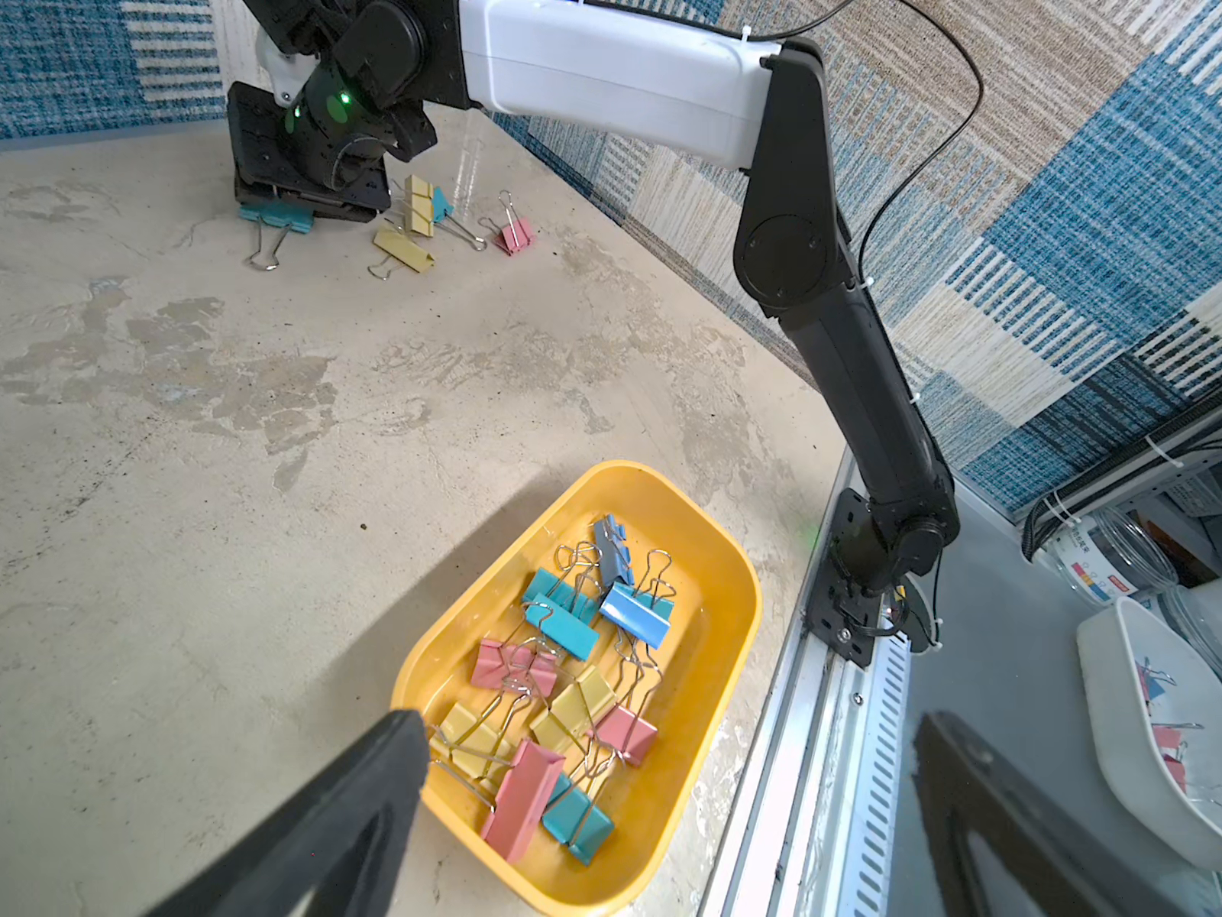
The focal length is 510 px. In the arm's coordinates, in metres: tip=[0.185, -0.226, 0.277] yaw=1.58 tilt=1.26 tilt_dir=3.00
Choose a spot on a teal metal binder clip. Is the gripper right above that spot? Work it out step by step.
Teal metal binder clip: at (574, 816)
Going straight down, the gripper lands at: (487, 865)
Offset right in the image ≈ 0.049 m
Offset up in the image ≈ 0.027 m
Image right, in the arm's axes = (cos(yaw), sin(yaw)) = (cos(1.58), sin(1.58)) = (-0.009, 1.000)
Image up, in the arm's axes = (-sin(yaw), cos(yaw)) = (-1.000, -0.009)
Move = offset right × image right + offset up × image up = 0.049 × (-0.009, 1.000) + 0.027 × (-1.000, -0.009) = (-0.027, 0.049) m
Goal = tip + move = (0.185, -0.226) + (-0.027, 0.049) = (0.158, -0.177) m
Length of the move = √((-0.027)² + 0.049²) = 0.056 m
Lined up (within 0.02 m)? 0.056 ≥ 0.02, so no
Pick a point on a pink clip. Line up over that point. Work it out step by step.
Pink clip: at (503, 660)
Going straight down, the gripper lands at: (487, 865)
Offset right in the image ≈ -0.007 m, after correcting for the viewing angle (in raw pixels, the point is right of the landing spot)
Offset up in the image ≈ 0.100 m
Image right, in the arm's axes = (cos(yaw), sin(yaw)) = (cos(1.58), sin(1.58)) = (-0.009, 1.000)
Image up, in the arm's axes = (-sin(yaw), cos(yaw)) = (-1.000, -0.009)
Move = offset right × image right + offset up × image up = -0.007 × (-0.009, 1.000) + 0.100 × (-1.000, -0.009) = (-0.100, -0.008) m
Goal = tip + move = (0.185, -0.226) + (-0.100, -0.008) = (0.085, -0.234) m
Length of the move = √((-0.100)² + (-0.008)²) = 0.100 m
Already lined up (within 0.02 m)? 0.100 ≥ 0.02, so no
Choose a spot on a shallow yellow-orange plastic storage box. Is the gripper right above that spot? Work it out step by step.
Shallow yellow-orange plastic storage box: at (702, 654)
Going straight down, the gripper lands at: (487, 865)
Offset right in the image ≈ 0.136 m
Offset up in the image ≈ 0.129 m
Image right, in the arm's axes = (cos(yaw), sin(yaw)) = (cos(1.58), sin(1.58)) = (-0.009, 1.000)
Image up, in the arm's axes = (-sin(yaw), cos(yaw)) = (-1.000, -0.009)
Move = offset right × image right + offset up × image up = 0.136 × (-0.009, 1.000) + 0.129 × (-1.000, -0.009) = (-0.130, 0.135) m
Goal = tip + move = (0.185, -0.226) + (-0.130, 0.135) = (0.055, -0.091) m
Length of the move = √((-0.130)² + 0.135²) = 0.187 m
Lined up (within 0.02 m)? 0.187 ≥ 0.02, so no
